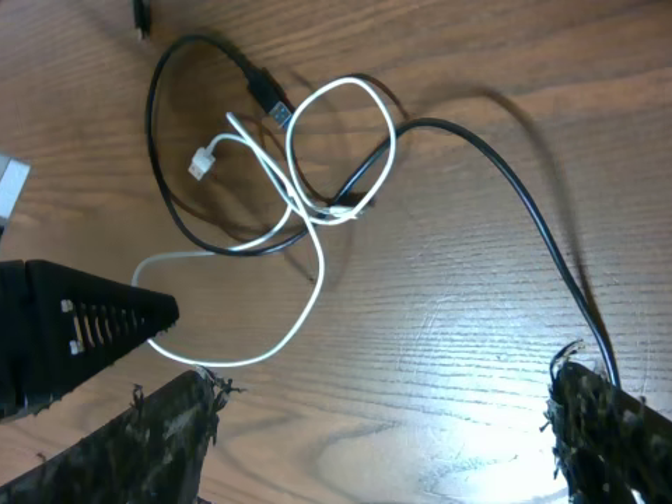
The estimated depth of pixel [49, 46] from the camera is forty-two centimetres.
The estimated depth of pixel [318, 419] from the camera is thirty-four centimetres.
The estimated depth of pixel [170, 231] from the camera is thirty-nine centimetres.
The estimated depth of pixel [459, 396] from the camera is twenty-eight centimetres.
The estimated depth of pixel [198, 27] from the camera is thirty-three centimetres.
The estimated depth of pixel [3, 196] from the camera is twenty-four centimetres.
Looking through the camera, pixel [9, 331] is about twenty-one centimetres away.
